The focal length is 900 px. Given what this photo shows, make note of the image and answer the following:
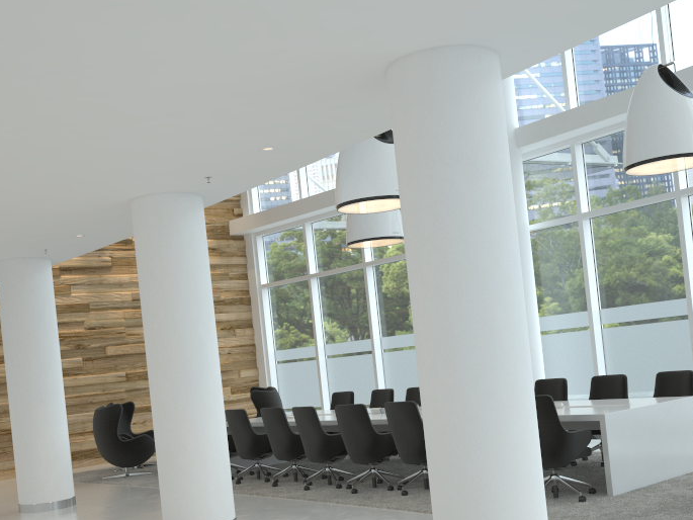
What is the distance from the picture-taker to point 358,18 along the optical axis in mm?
4531

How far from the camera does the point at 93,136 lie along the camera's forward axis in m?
6.12

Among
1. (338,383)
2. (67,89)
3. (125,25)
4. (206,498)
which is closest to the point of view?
(125,25)

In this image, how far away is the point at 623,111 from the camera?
1193cm

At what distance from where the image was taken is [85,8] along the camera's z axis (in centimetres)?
410

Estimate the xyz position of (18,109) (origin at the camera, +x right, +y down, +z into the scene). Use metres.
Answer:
(-1.91, -0.87, 5.41)

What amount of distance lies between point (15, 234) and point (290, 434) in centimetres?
380

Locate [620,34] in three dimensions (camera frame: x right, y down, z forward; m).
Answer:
(3.77, -3.08, 12.62)

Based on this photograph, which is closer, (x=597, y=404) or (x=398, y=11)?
(x=398, y=11)

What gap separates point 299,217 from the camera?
17.5 m

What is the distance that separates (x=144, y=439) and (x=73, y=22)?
33.5 ft

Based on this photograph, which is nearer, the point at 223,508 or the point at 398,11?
the point at 398,11

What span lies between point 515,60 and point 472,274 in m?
1.38

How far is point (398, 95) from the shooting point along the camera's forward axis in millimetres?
5188

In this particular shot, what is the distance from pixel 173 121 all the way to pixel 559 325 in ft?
28.9

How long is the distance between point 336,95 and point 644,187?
7.73 meters

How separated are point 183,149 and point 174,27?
2.32 m

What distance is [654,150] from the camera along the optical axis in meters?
8.95

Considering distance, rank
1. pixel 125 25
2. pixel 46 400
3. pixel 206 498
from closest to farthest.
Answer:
pixel 125 25 → pixel 206 498 → pixel 46 400

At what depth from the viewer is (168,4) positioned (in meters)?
4.15

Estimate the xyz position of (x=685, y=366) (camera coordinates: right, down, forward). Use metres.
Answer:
(4.51, 1.42, 11.76)

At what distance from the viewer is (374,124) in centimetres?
655

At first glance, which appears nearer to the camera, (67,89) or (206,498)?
(67,89)
